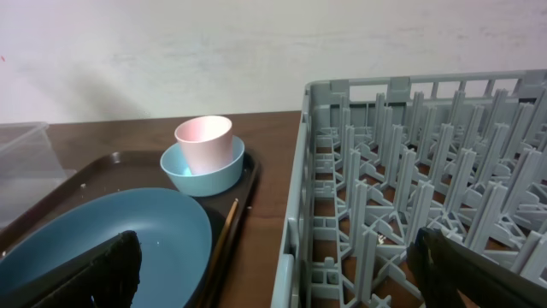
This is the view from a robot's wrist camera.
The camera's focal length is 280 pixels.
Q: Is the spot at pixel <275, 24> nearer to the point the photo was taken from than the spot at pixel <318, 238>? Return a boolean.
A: False
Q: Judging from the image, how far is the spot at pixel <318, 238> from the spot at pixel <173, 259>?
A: 15.3 cm
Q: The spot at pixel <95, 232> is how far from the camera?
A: 31.1 cm
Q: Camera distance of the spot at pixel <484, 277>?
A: 6.4 cm
